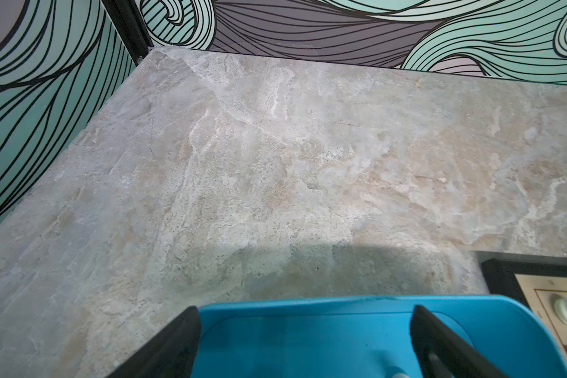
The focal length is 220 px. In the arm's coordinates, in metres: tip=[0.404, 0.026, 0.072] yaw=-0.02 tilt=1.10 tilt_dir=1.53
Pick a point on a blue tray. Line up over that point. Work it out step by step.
Blue tray: pixel (336, 337)
Spot straight below the gripper: (298, 332)
Offset right in the image ~ 0.025 m
Offset up in the image ~ -0.002 m
Image right, in the arm's axes = (cos(yaw), sin(yaw)) = (cos(-0.02), sin(-0.02)) = (1.000, -0.020)
Image up, in the arm's axes = (-sin(yaw), cos(yaw)) = (0.020, 1.000)
Move = offset right * image right + offset up * image up = 0.025 * (1.000, -0.020) + (-0.002) * (0.020, 1.000) = (0.025, -0.003) m
Goal = tip + move = (0.404, 0.026) + (0.025, -0.003) = (0.429, 0.023) m
Distance to move = sqrt(0.025**2 + (-0.003)**2) = 0.025 m
Lined up to begin with (within 0.02 m)? 0.025 >= 0.02, so no
